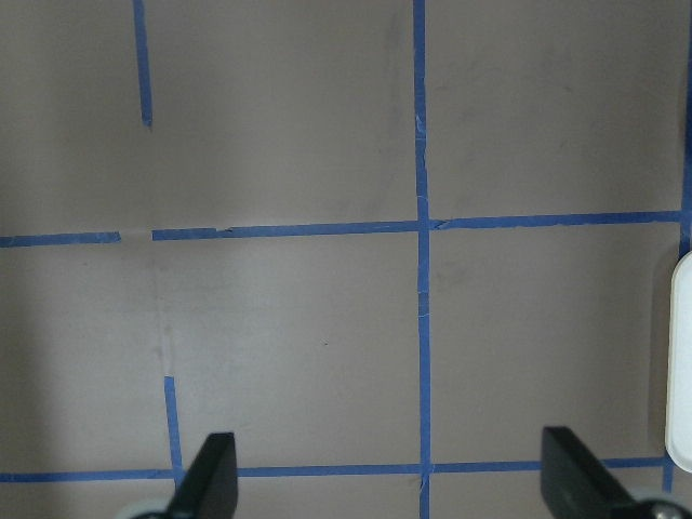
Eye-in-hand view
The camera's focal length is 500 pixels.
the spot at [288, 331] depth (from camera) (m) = 0.474
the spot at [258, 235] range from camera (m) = 0.461
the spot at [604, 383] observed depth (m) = 0.476
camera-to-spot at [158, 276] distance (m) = 0.468
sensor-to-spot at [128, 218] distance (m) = 0.460
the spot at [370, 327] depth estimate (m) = 0.472
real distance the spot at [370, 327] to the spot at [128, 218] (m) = 0.246
